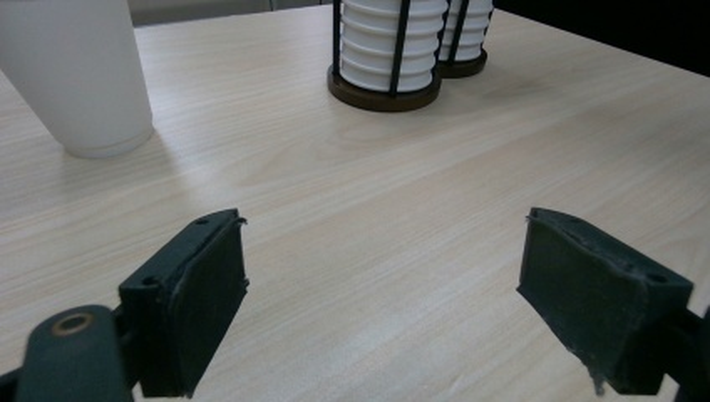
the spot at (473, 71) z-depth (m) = 0.38
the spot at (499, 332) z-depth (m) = 0.17
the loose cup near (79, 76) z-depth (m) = 0.21
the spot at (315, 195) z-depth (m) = 0.23
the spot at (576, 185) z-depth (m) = 0.25
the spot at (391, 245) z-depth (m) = 0.20
